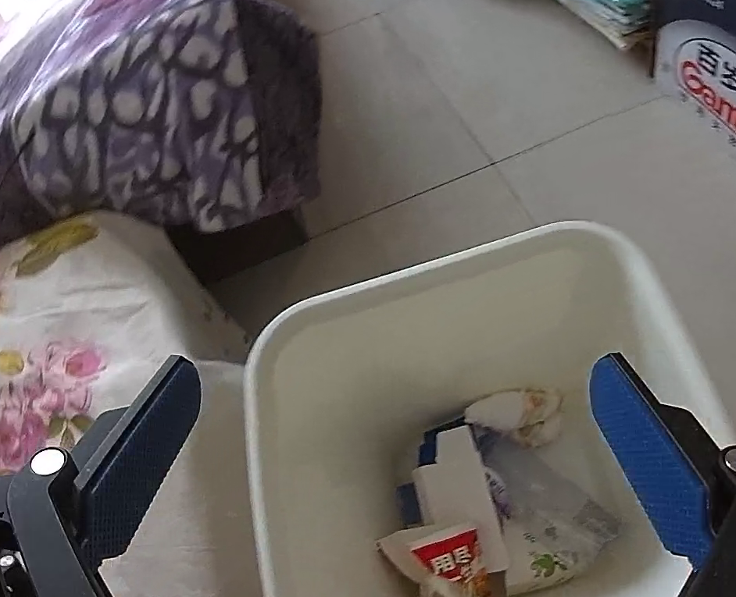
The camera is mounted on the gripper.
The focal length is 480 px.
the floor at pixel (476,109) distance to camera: 0.708 m
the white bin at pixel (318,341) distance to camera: 0.280 m
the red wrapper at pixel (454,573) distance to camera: 0.309 m
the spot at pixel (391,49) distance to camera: 0.872 m
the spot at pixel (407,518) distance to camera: 0.408 m
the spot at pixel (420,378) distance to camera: 0.344 m
